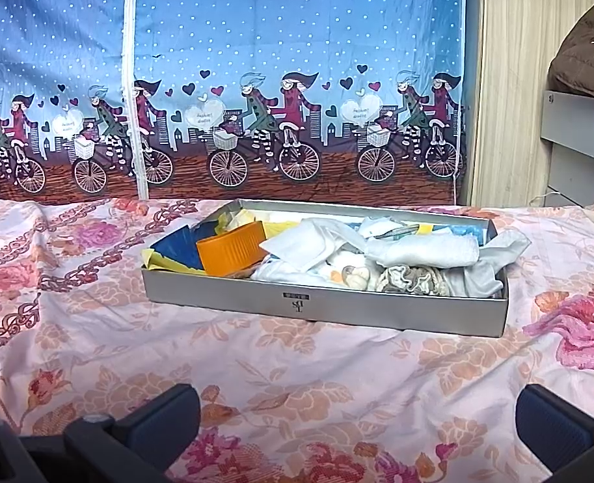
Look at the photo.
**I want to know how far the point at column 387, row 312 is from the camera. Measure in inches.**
15.5 inches

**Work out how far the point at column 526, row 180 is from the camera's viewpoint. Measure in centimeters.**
115.6 centimeters

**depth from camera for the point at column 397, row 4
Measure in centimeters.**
103.0 centimeters

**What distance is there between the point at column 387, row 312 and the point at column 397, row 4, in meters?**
0.904 meters

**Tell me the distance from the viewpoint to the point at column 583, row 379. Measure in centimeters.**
30.1 centimeters

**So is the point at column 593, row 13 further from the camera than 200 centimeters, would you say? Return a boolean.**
false

